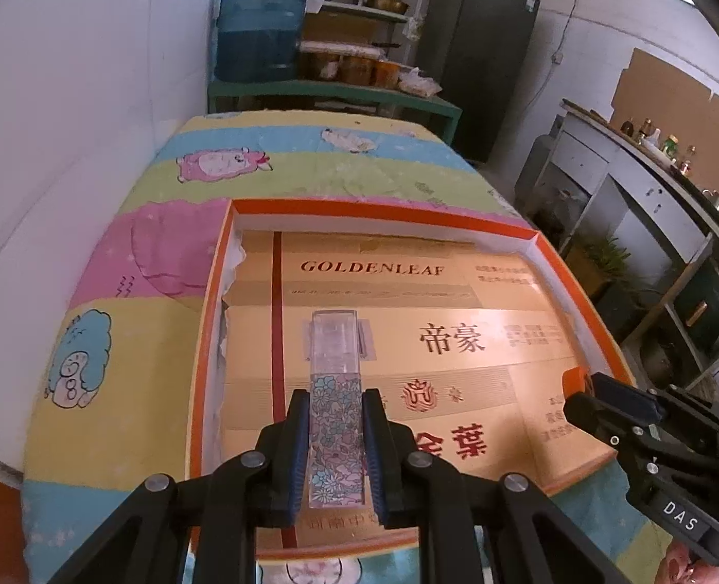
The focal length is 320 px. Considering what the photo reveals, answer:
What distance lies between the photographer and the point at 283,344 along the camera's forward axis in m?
0.172

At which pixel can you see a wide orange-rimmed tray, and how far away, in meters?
(383,208), 0.250 meters

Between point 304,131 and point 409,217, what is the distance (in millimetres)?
299

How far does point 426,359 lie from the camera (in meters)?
0.185

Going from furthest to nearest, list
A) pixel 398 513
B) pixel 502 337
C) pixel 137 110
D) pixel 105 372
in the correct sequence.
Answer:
1. pixel 137 110
2. pixel 502 337
3. pixel 105 372
4. pixel 398 513

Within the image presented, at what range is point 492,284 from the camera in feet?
0.835

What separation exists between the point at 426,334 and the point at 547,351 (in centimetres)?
10.8

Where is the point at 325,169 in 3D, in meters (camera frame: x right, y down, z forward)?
(-0.039, -0.146, 0.353)

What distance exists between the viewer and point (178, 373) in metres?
0.150

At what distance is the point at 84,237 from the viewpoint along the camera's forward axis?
19.0 centimetres

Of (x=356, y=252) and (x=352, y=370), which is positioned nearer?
(x=352, y=370)

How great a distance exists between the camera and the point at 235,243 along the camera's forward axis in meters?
0.226

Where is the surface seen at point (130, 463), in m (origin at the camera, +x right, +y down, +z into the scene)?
(-0.112, 0.083, 0.108)

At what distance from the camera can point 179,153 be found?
34.8cm

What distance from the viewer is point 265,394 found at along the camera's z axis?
151mm

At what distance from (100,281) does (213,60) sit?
2.805 ft

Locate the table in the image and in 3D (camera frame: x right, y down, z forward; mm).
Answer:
(146, 199), at (-215, -99, 261)

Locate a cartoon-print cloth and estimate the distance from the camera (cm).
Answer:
(100, 359), 14.0 cm

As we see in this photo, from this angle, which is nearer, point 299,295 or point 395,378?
point 395,378
